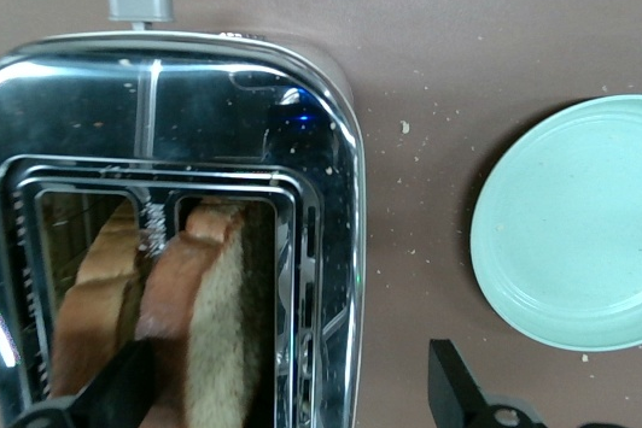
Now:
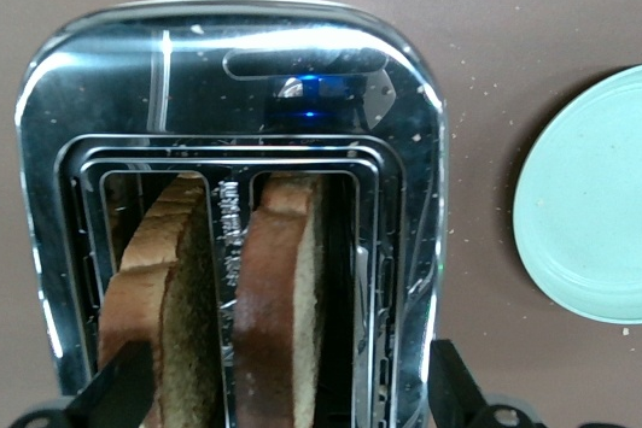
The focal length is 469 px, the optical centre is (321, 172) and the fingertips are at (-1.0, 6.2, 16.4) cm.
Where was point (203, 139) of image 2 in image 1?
[132, 163]
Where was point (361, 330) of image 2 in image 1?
[281, 350]
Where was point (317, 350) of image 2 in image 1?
[251, 372]
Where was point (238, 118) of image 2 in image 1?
[162, 146]
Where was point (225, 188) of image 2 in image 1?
[151, 210]
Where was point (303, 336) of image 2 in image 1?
[211, 361]
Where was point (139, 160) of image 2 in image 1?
[73, 180]
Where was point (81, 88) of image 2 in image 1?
[19, 112]
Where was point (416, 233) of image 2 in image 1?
[330, 260]
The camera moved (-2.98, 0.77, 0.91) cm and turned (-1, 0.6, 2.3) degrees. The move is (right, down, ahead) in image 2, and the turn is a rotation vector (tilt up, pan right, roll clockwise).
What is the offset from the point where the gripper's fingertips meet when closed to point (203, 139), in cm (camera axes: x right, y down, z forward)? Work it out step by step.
Match in image 1: (132, 163)
Lens distortion: small
Without the rotation = (132, 163) rotated by (1, -0.6, -2.3) degrees = (126, 162)
Parallax in x = 126 - 203 = -77 px
Pixels from centre = 126 - 321 = -195 px
Depth = (focal length * move right - pixels from centre * move ahead) / parallax = (469 * (-2.98) - (-195) * 0.91) / (-77) = (-1397.62 - (-177.45)) / (-77) = -1220.17 / (-77) = 15.8 cm
Right of the camera = (x - centre x) * depth / focal length = (203 - 321) * 15.8 / 469 = -4.0 cm
Down from the camera = (y - centre y) * depth / focal length = (139 - 172) * 15.8 / 469 = -1.1 cm
From the fingertips = (right, down, depth) - fingertips = (-4.0, -1.1, 15.8) - (-1.0, 6.2, 16.4) = (-3.0, -7.3, -0.6) cm
Between the fingers? no
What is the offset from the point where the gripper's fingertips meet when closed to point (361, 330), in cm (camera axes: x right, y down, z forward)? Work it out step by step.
Match in image 1: (281, 350)
Lens distortion: small
Without the rotation = (281, 350) rotated by (1, -0.6, -2.3) degrees = (283, 342)
Parallax in x = 283 - 361 = -78 px
Pixels from centre = 283 - 321 = -38 px
Depth = (focal length * move right - pixels from centre * move ahead) / parallax = (469 * (-2.98) - (-38) * 0.91) / (-78) = (-1397.62 - (-34.58)) / (-78) = -1363.04 / (-78) = 17.5 cm
Right of the camera = (x - centre x) * depth / focal length = (361 - 321) * 17.5 / 469 = 1.5 cm
Down from the camera = (y - centre y) * depth / focal length = (330 - 172) * 17.5 / 469 = 5.9 cm
From the fingertips = (right, down, depth) - fingertips = (1.5, 5.9, 17.5) - (-1.0, 6.2, 16.4) = (2.5, -0.3, 1.1) cm
Between the fingers? maybe
